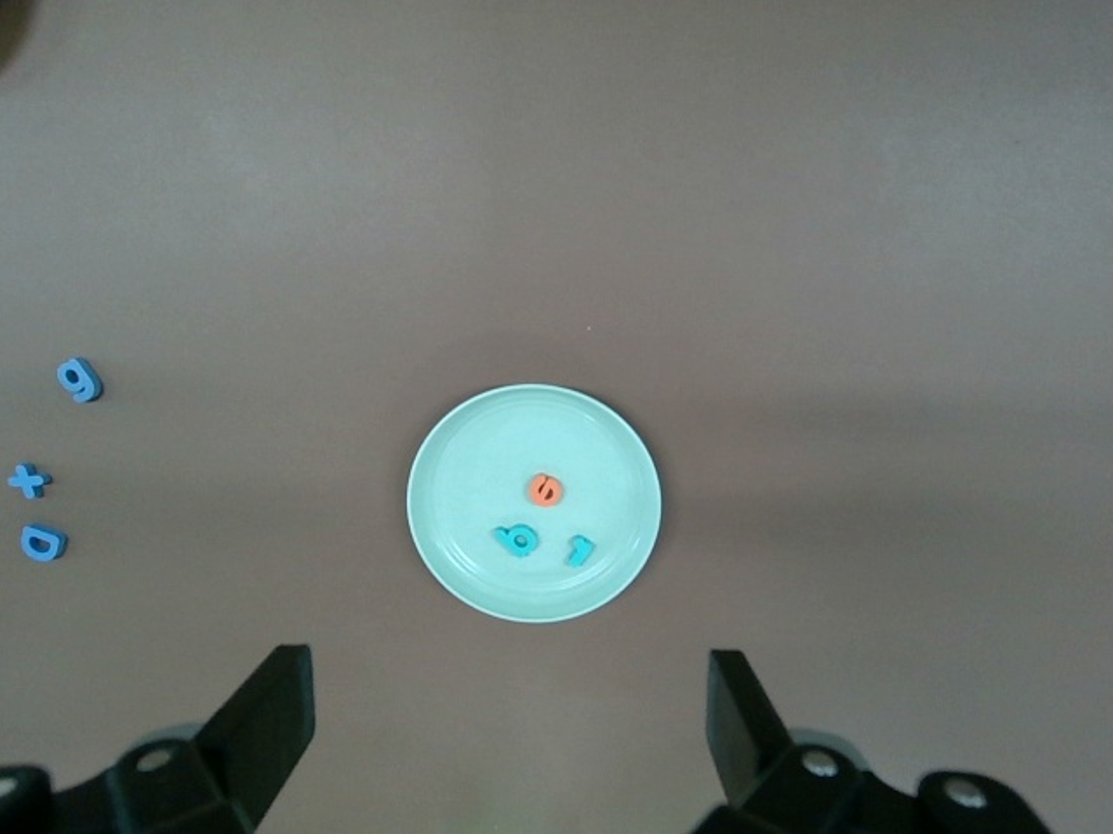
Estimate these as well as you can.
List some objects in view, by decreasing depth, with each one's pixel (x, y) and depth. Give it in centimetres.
blue plus sign: [26, 478]; 55.3 cm
turquoise plate: [529, 503]; 54.6 cm

